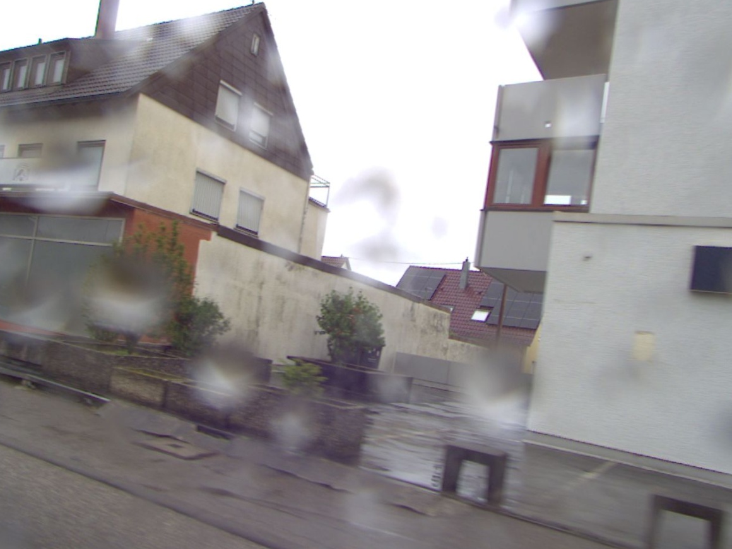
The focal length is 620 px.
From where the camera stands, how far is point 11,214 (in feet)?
46.1

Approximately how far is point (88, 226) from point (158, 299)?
449 centimetres

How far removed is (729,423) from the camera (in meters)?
8.77

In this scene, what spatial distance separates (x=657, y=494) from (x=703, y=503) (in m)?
0.56

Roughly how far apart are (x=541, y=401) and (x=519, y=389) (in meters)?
10.1

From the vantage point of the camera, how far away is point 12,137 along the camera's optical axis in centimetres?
1800

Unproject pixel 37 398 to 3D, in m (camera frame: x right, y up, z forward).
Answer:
(-4.40, -1.59, 7.95)

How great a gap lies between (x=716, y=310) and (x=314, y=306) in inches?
422

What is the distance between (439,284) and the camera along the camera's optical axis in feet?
161

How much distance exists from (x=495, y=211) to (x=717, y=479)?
6.77m

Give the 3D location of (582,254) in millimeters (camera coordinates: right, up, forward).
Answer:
(3343, 286, 10023)

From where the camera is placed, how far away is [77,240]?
1287 cm

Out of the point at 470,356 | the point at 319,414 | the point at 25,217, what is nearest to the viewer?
the point at 319,414

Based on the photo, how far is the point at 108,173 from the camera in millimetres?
15657

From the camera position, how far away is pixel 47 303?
1282cm

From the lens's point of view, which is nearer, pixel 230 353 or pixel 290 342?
pixel 230 353

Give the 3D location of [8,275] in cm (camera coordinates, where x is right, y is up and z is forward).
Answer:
(-818, -1, 1370)

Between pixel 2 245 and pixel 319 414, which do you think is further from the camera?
pixel 2 245

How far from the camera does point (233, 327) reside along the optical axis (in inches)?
577

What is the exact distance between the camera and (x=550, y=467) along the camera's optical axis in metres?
9.65

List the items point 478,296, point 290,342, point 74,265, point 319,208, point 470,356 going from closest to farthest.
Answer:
point 74,265 → point 290,342 → point 319,208 → point 470,356 → point 478,296

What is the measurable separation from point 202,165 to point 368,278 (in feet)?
20.5

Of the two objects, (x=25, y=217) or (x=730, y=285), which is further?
(x=25, y=217)
